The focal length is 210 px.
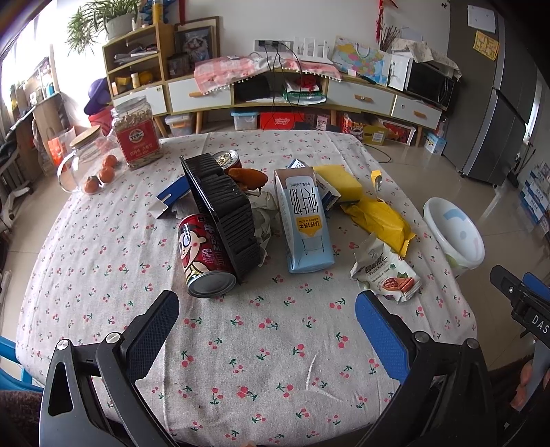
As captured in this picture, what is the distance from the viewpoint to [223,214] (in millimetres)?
156

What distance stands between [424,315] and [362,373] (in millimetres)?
111

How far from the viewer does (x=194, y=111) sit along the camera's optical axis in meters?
1.051

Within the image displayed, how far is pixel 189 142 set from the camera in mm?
447

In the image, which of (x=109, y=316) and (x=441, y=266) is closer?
(x=109, y=316)

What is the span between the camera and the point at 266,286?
231 mm

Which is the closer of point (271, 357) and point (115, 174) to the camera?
point (271, 357)

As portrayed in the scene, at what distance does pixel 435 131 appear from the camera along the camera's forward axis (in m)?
1.162

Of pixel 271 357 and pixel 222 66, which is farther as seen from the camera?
pixel 222 66

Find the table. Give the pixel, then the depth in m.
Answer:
[103, 261], 0.237 m

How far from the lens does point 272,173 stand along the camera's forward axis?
1.217 ft

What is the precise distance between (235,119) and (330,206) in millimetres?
1169

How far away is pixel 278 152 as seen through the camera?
0.420m

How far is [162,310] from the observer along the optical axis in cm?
8.8

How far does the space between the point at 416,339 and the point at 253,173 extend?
0.236 metres

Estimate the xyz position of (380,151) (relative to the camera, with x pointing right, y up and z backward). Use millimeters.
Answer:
(718, 518, -1145)

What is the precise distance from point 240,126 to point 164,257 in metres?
1.193

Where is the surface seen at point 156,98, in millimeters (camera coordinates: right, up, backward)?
(-661, 790, -927)

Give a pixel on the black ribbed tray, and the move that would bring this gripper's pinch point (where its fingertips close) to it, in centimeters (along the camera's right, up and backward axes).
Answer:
(223, 210), offset (-3.4, 5.1, -2.6)
